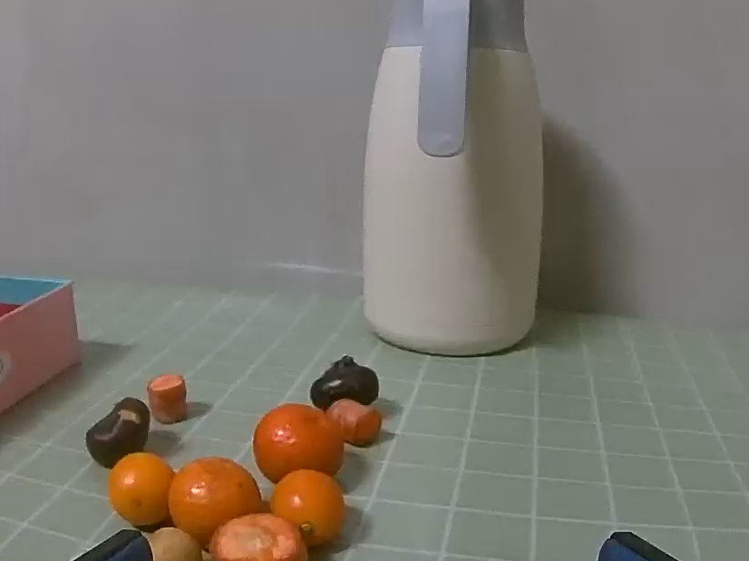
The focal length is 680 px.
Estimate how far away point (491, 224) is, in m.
0.427
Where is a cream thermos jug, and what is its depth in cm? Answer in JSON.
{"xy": [456, 150], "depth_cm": 36.5}
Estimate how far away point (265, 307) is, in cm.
56.2
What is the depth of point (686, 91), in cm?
48.8
